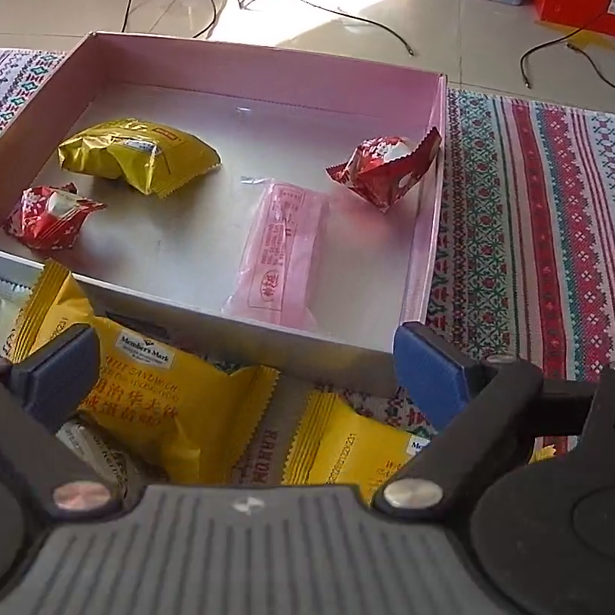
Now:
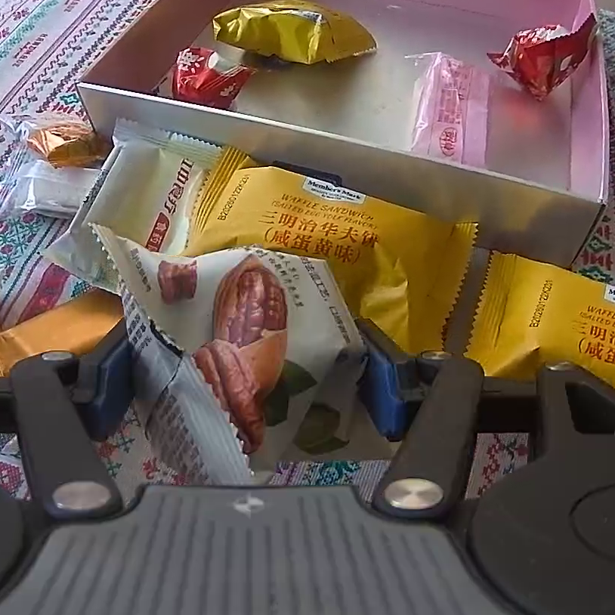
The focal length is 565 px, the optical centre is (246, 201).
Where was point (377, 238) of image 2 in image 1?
[176, 412]
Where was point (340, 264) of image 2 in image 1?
[143, 428]
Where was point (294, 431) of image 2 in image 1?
out of view
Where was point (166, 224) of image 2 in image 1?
hidden
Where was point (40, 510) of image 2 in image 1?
on the gripper
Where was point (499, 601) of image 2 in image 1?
on the gripper
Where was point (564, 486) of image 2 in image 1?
on the gripper
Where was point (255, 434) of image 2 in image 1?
out of view
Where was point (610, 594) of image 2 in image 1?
on the gripper
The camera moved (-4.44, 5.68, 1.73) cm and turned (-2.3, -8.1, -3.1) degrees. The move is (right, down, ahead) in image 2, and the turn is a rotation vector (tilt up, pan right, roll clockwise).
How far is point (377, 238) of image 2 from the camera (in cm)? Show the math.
In image 1: (176, 412)
Lens distortion: too large to triangulate
Estimated depth ≈ 19.3 cm
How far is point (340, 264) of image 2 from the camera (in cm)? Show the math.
In image 1: (143, 428)
Lens distortion: too large to triangulate
Estimated depth ≈ 19.3 cm
